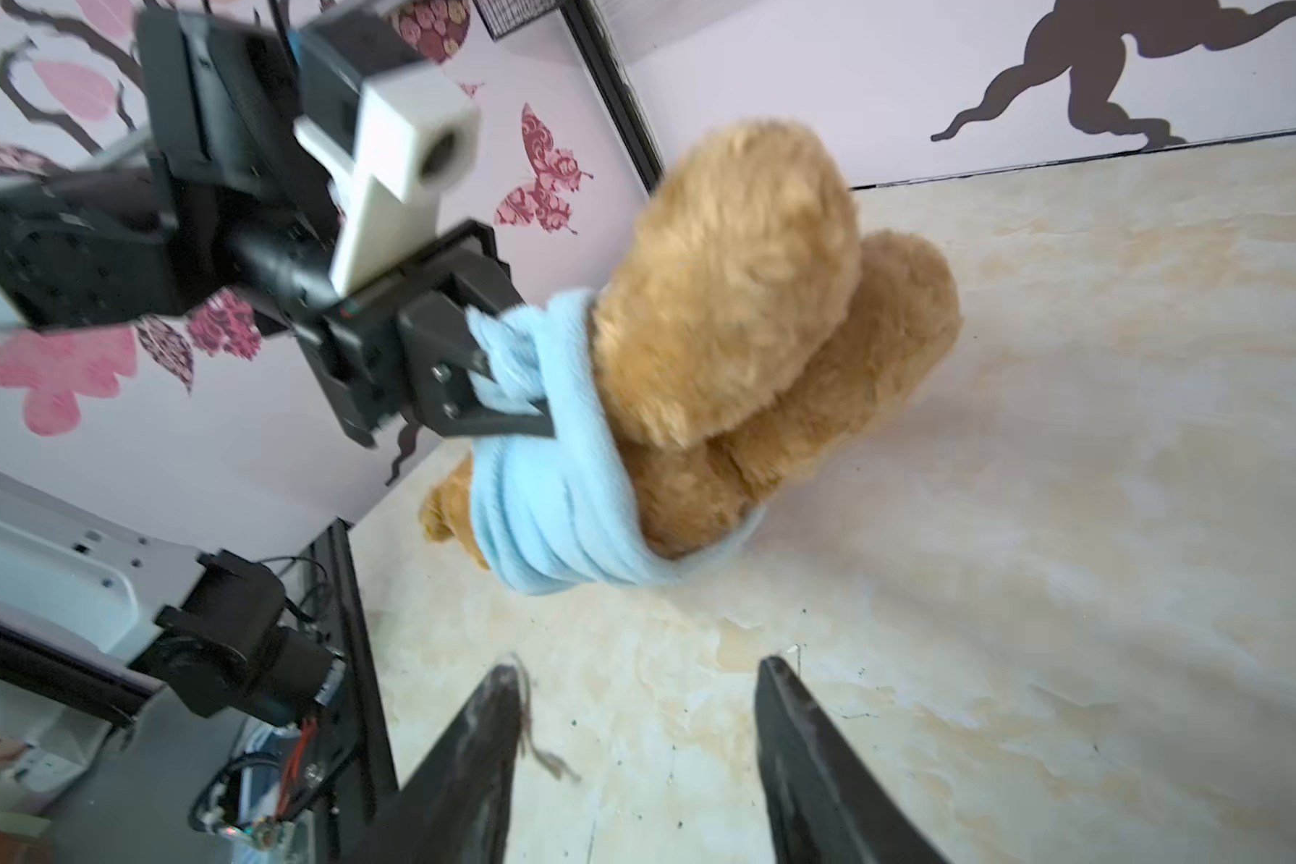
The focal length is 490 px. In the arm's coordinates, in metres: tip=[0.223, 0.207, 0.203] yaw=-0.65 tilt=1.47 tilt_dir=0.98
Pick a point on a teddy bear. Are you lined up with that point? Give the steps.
Teddy bear: at (773, 325)
Going straight down, the gripper lands: below the image
Offset right in the image ≈ 0.052 m
Offset up in the image ≈ 0.064 m
Image right, in the arm's axes = (cos(yaw), sin(yaw)) = (cos(-0.65), sin(-0.65)) = (0.796, -0.605)
Image up, in the arm's axes = (-sin(yaw), cos(yaw)) = (0.605, 0.796)
Move = offset right × image right + offset up × image up = 0.052 × (0.796, -0.605) + 0.064 × (0.605, 0.796) = (0.080, 0.019) m
Target = tip + move = (0.223, 0.207) + (0.080, 0.019) = (0.303, 0.226) m
Length of the move = √(0.080² + 0.019²) = 0.082 m
Lined up (within 0.02 m)? 0.082 ≥ 0.02, so no
